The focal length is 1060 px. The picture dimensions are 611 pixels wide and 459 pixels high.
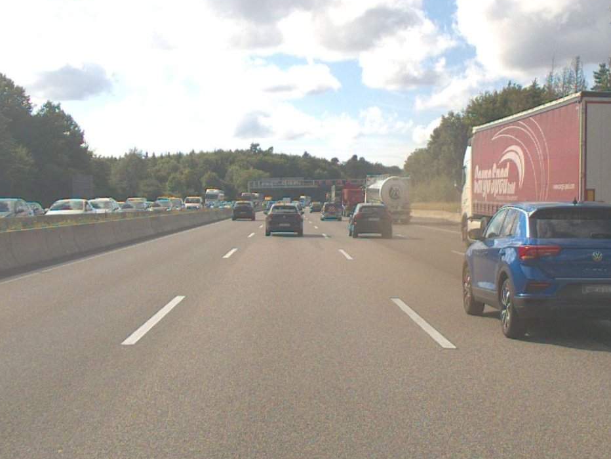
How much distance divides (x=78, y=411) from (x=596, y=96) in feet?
57.2

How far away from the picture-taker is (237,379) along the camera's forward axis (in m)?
9.34

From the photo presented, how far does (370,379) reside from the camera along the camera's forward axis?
9.29 m

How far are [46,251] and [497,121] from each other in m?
14.6

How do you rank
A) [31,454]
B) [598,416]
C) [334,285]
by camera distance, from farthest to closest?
[334,285] > [598,416] > [31,454]

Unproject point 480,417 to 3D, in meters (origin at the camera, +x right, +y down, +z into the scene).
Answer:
(1.26, 1.29, 7.64)

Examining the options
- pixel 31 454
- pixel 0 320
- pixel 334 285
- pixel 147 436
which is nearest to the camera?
pixel 31 454

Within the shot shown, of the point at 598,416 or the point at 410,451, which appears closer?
the point at 410,451

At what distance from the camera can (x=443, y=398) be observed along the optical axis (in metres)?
8.52

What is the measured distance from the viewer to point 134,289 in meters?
18.5

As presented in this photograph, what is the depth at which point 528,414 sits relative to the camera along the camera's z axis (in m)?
7.88

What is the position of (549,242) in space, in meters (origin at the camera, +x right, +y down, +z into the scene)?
(2.53, 0.13, 11.00)

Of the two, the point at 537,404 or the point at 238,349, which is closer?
the point at 537,404

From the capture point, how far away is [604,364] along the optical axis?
10.3m

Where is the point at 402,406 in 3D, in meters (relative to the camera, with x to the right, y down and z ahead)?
(0.74, 1.27, 8.05)

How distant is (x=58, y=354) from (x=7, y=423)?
359 cm

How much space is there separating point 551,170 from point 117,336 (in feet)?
55.7

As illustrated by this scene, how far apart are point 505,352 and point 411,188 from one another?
67.6 metres

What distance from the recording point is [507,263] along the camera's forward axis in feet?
40.7

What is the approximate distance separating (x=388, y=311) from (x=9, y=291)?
681 cm

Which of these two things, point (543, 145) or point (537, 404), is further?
point (543, 145)

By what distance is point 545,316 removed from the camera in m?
10.7

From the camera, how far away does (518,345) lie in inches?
447
